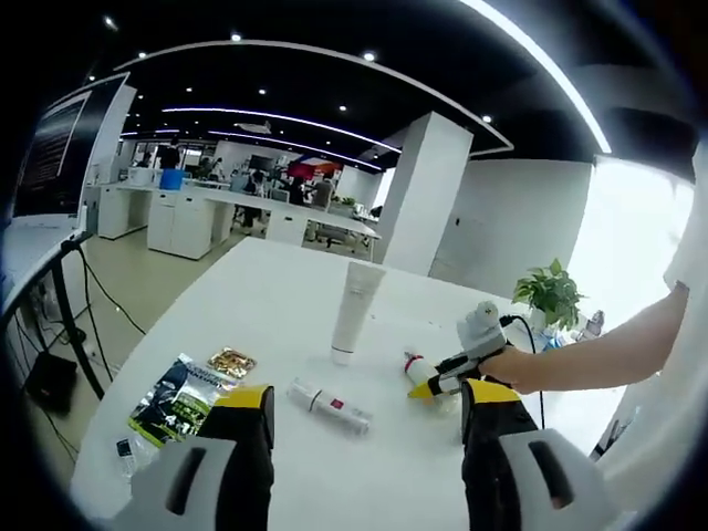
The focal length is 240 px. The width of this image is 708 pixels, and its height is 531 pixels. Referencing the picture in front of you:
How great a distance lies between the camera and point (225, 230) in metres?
2.857

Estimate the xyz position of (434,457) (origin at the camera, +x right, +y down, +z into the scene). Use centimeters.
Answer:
(9.7, 24.8, 24.7)

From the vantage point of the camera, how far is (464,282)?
10.487 feet

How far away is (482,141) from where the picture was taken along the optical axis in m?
2.773

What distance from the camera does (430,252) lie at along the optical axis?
9.840 ft

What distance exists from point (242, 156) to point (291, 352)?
20.508ft

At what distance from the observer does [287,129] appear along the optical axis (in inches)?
185.22

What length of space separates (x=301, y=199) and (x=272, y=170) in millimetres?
1406

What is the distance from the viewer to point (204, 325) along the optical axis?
0.358m

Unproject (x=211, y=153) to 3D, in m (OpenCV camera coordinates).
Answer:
(-3.997, -3.316, 4.473)

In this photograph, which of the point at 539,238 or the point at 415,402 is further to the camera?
the point at 539,238

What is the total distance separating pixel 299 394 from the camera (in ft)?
0.948

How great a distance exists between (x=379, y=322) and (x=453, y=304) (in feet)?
1.566

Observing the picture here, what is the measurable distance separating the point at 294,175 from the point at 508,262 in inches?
167.56

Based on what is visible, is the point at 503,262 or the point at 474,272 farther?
the point at 474,272

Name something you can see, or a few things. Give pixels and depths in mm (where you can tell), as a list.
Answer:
- gold wrapper (230, 362): 308 mm
- printed packet (177, 404)
- red label (333, 404): 278 mm
- white counter (256, 321): 437 mm
- tall white tube (354, 313): 377 mm

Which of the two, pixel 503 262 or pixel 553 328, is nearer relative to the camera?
pixel 553 328

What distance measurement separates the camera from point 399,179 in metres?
2.844
